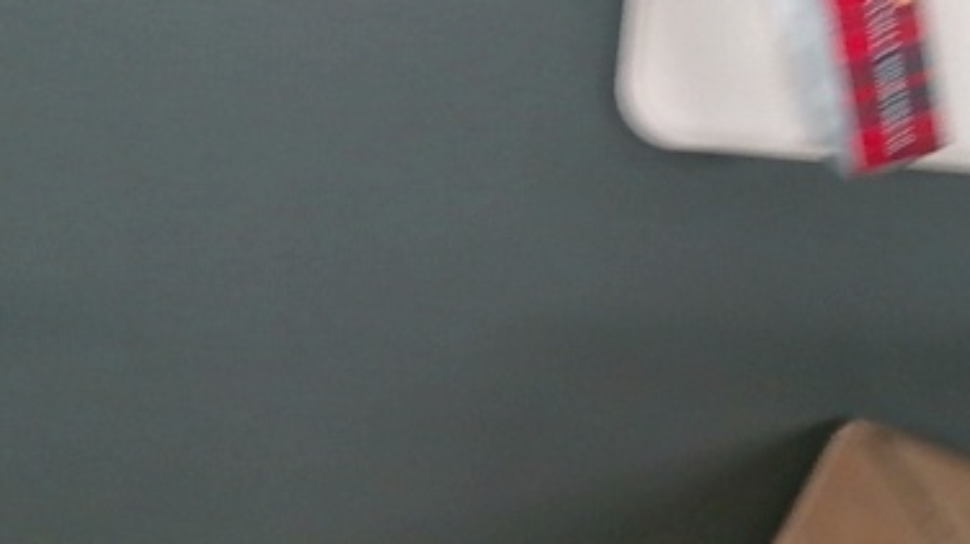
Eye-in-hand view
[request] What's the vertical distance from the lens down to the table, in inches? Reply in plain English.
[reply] The lens's height over the table is 20.6 inches.
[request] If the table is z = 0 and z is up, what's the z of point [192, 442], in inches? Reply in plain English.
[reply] Relative to the table, the height of point [192, 442] is 0.0 inches.
